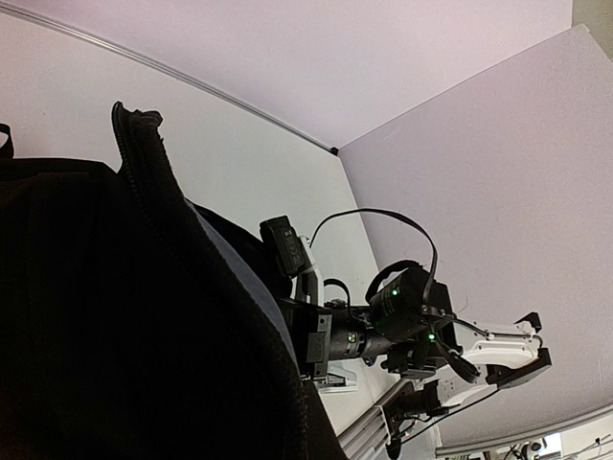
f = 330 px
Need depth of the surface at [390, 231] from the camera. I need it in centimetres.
96 cm
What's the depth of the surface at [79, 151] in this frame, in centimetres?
34 cm
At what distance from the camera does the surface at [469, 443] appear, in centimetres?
73 cm
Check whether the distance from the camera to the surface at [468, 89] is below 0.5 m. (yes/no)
no
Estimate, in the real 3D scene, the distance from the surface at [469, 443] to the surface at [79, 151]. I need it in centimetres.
115 cm
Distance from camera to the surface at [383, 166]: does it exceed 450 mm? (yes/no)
yes
